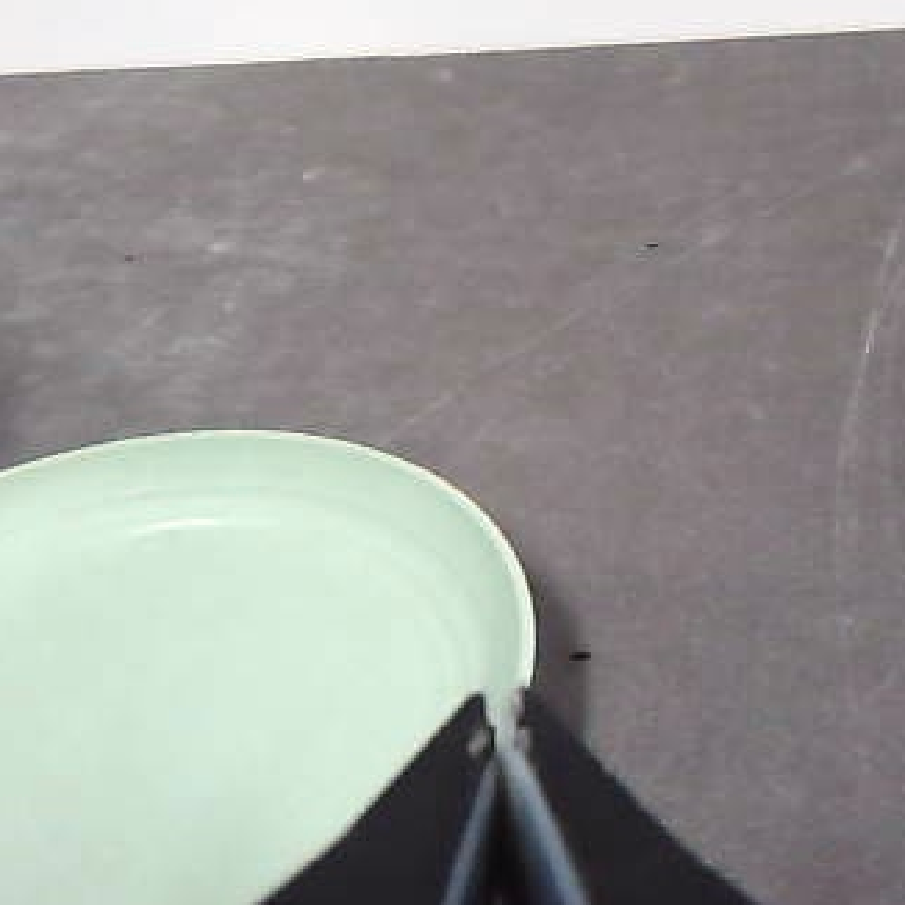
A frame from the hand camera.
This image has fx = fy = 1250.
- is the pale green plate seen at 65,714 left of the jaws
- Yes.
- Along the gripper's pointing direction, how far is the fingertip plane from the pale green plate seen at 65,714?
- 14.7 cm.
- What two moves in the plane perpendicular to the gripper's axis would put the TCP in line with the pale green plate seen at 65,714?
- Left 10.5 cm / down 9.0 cm.
